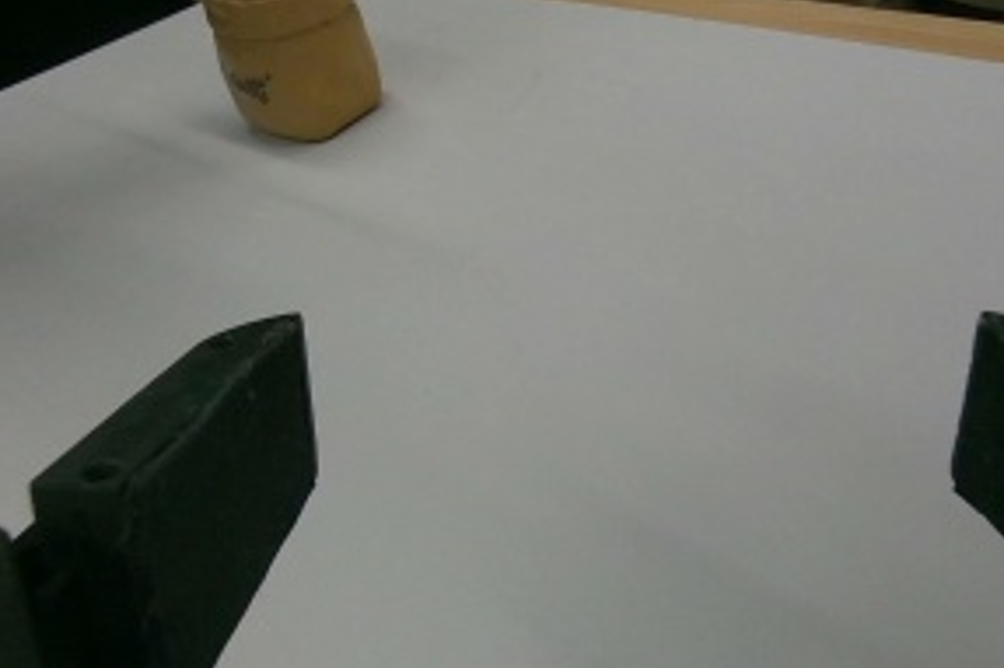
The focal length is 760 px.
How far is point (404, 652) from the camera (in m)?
0.186
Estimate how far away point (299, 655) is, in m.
0.188
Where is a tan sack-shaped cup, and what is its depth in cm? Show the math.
Location: (295, 57)
Edges: (226, 69), (362, 23)
Span in pixels = sqrt((362 - 226)**2 + (69 - 23)**2) = 144 px
True span ~ 7.2 cm
Depth = focal length * true span / span in pixels = 760 * 7.2 / 144 = 38.0 cm
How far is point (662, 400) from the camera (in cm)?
23.6
